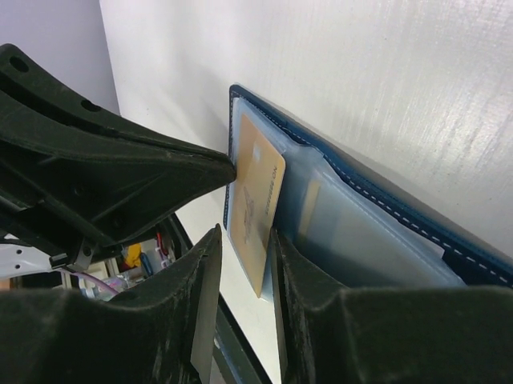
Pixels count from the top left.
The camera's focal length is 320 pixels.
How far across, left or right, is the tan-gold credit card near (260, 164) from the jaws? Answer in inches.
0.3 to the right
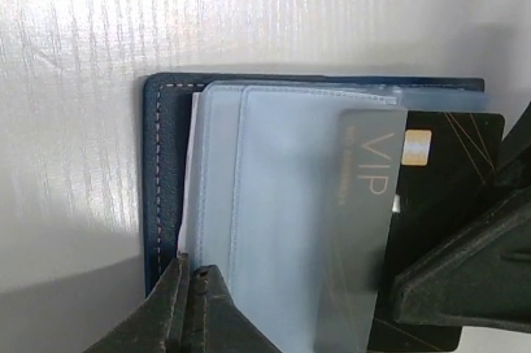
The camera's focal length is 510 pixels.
How far across, left or right, is the black VIP credit card from the jaws? Answer in inches.
3.0 to the right
